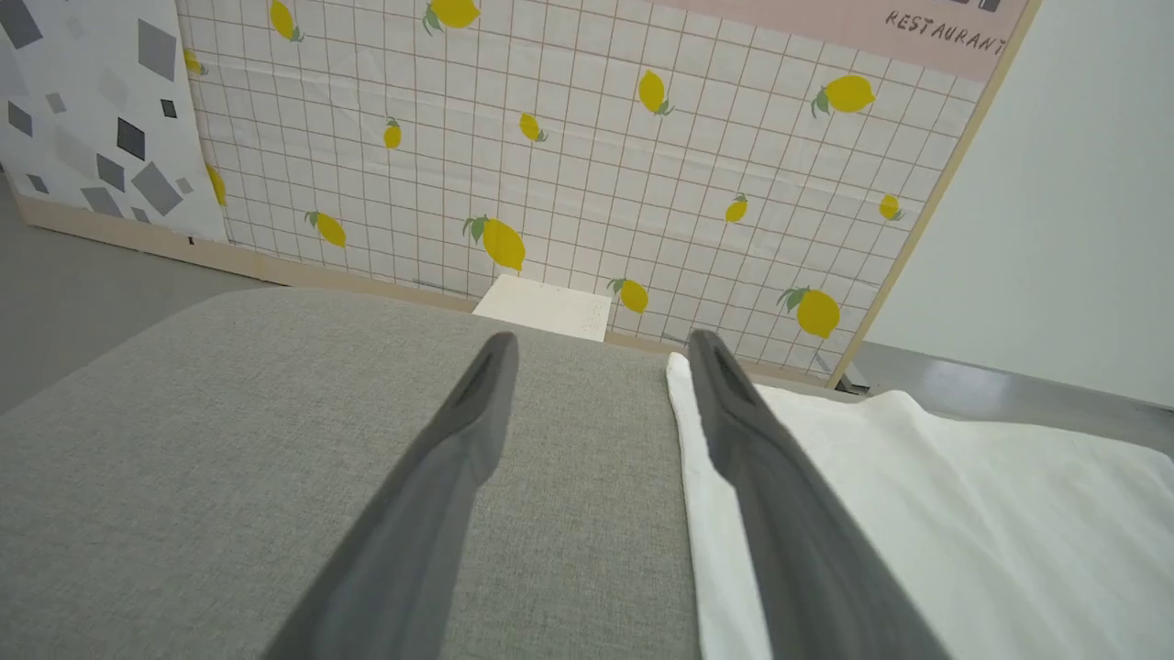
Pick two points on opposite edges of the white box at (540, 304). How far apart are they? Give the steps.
Real size ≈ 22.7 cm
Opposite edges: (487, 292), (608, 320)
Apparent size = sqrt((608 - 487)^2 + (320 - 292)^2) = 124 px
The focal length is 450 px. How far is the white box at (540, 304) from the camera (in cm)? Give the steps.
Depth = focal length * real size / apparent size = 450 * 22.7 / 124 = 82.4 cm
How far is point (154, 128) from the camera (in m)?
0.830
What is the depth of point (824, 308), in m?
0.835
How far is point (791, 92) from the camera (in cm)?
67.5
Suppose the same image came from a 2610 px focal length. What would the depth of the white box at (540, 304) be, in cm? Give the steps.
Depth = focal length * real size / apparent size = 2610 * 22.7 / 124 = 477.8 cm
